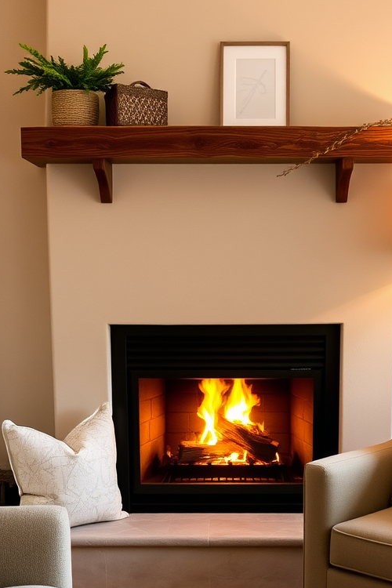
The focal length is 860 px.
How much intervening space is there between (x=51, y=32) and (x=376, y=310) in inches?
66.8

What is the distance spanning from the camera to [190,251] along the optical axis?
3.52 metres

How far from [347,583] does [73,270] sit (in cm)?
176

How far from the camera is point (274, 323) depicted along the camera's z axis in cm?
351

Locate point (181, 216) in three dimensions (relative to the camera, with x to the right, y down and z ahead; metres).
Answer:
(-0.06, -0.30, 3.52)

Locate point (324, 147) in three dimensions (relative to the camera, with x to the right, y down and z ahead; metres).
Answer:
(0.48, -0.54, 3.26)

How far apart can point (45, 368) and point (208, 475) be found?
0.87m

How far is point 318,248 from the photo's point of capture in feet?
11.5

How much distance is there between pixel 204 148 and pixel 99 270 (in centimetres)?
66

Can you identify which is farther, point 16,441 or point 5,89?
point 5,89

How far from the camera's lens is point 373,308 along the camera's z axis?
3492 mm

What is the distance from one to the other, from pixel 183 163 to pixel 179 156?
20cm

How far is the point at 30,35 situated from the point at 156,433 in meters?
1.76

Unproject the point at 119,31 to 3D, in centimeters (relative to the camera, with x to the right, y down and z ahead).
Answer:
(-30, -102, 355)

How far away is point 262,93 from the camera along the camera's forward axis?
11.5ft

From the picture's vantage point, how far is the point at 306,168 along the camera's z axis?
349 cm

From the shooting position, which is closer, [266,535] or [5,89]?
[266,535]

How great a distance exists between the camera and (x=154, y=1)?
140 inches

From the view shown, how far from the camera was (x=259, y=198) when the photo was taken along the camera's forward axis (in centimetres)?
351

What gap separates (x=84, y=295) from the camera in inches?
139
